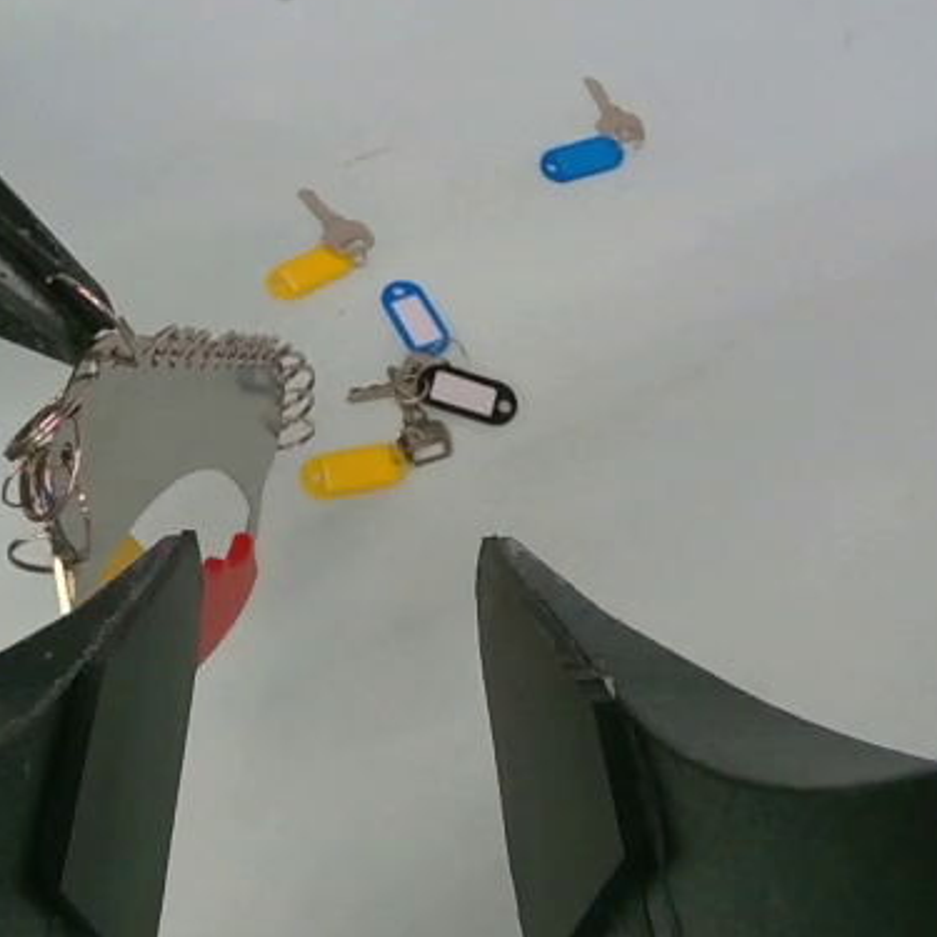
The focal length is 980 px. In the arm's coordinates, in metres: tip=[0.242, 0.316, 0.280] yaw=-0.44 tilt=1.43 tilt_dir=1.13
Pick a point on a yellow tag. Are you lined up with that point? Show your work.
Yellow tag: pixel (321, 266)
Spot straight below the gripper: (336, 840)
Error right in the picture ≈ -0.010 m
Error up in the picture ≈ 0.272 m
Picture right, in the arm's axes = (cos(yaw), sin(yaw)) = (cos(-0.44), sin(-0.44)) = (0.905, -0.426)
Picture up, in the arm's axes = (-sin(yaw), cos(yaw)) = (0.426, 0.905)
Move = error right × picture right + error up × picture up = -0.010 × (0.905, -0.426) + 0.272 × (0.426, 0.905) = (0.107, 0.250) m
Goal = tip + move = (0.242, 0.316) + (0.107, 0.250) = (0.349, 0.566) m
Distance to move = √(0.107² + 0.250²) = 0.272 m
Lined up (within 0.02 m)? 0.272 ≥ 0.02, so no
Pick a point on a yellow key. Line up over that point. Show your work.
Yellow key: pixel (353, 470)
Spot straight below the gripper: (336, 840)
Error right in the picture ≈ 0.007 m
Error up in the picture ≈ 0.155 m
Picture right, in the arm's axes = (cos(yaw), sin(yaw)) = (cos(-0.44), sin(-0.44)) = (0.905, -0.426)
Picture up, in the arm's axes = (-sin(yaw), cos(yaw)) = (0.426, 0.905)
Move = error right × picture right + error up × picture up = 0.007 × (0.905, -0.426) + 0.155 × (0.426, 0.905) = (0.072, 0.137) m
Goal = tip + move = (0.242, 0.316) + (0.072, 0.137) = (0.314, 0.453) m
Distance to move = √(0.072² + 0.137²) = 0.155 m
Lined up to begin with (within 0.02 m)? 0.155 ≥ 0.02, so no
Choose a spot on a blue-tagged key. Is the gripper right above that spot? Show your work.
Blue-tagged key: pixel (403, 301)
Spot straight below the gripper: (336, 840)
Error right in the picture ≈ 0.031 m
Error up in the picture ≈ 0.250 m
Picture right, in the arm's axes = (cos(yaw), sin(yaw)) = (cos(-0.44), sin(-0.44)) = (0.905, -0.426)
Picture up, in the arm's axes = (-sin(yaw), cos(yaw)) = (0.426, 0.905)
Move = error right × picture right + error up × picture up = 0.031 × (0.905, -0.426) + 0.250 × (0.426, 0.905) = (0.135, 0.213) m
Goal = tip + move = (0.242, 0.316) + (0.135, 0.213) = (0.377, 0.529) m
Distance to move = √(0.135² + 0.213²) = 0.252 m
Lined up (within 0.02 m)? 0.252 ≥ 0.02, so no
